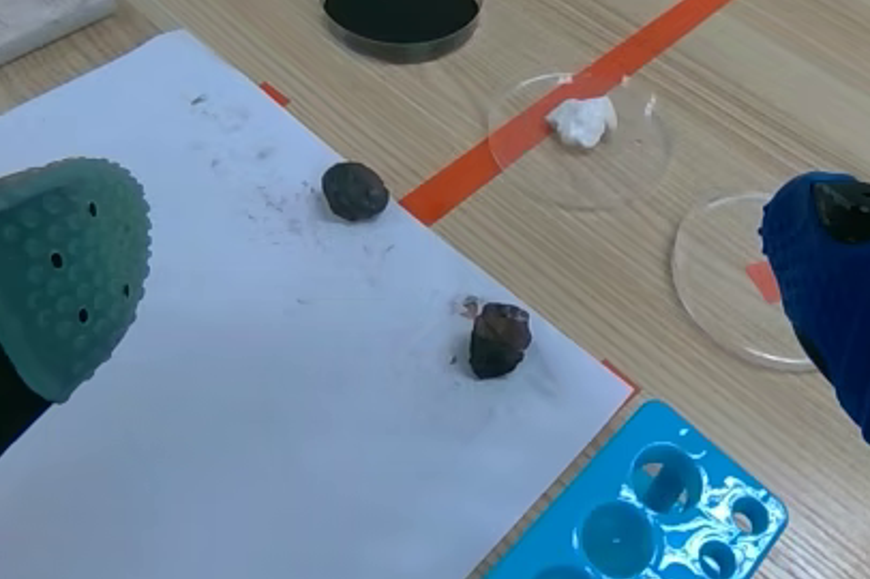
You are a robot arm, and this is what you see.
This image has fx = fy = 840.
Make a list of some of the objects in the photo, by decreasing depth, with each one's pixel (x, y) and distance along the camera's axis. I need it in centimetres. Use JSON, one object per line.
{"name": "clear petri dish", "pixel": [631, 159], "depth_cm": 40.8}
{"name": "white clay lump", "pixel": [577, 123], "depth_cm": 40.5}
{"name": "clear petri dish", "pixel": [723, 279], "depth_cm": 36.7}
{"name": "dark rock", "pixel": [352, 191], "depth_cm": 35.8}
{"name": "dark rock", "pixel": [500, 337], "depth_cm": 31.6}

